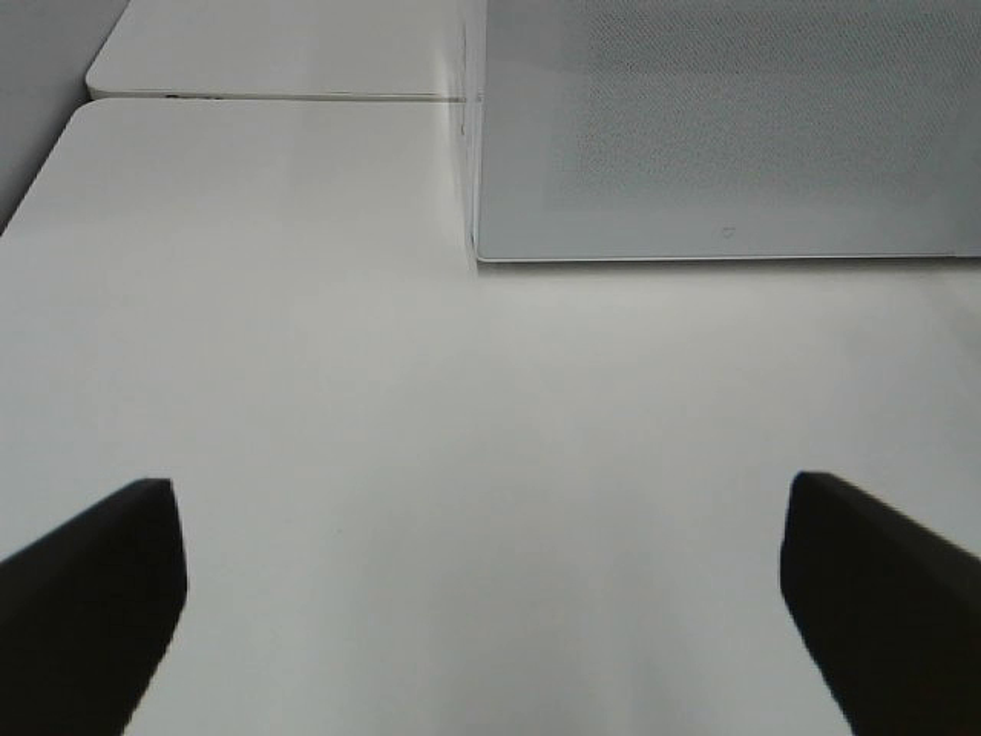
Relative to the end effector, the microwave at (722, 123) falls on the right.
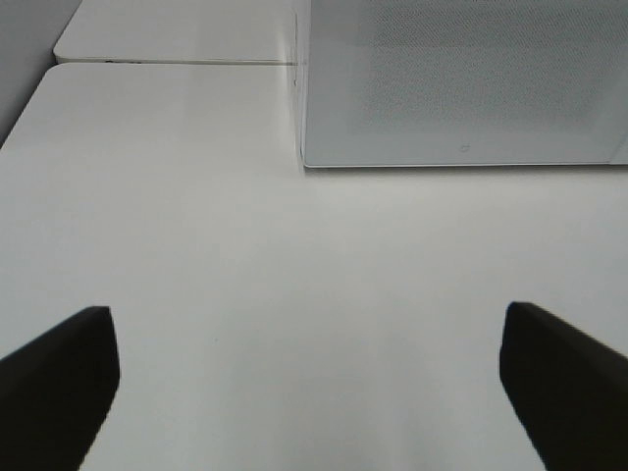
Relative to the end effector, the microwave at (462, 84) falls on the right.
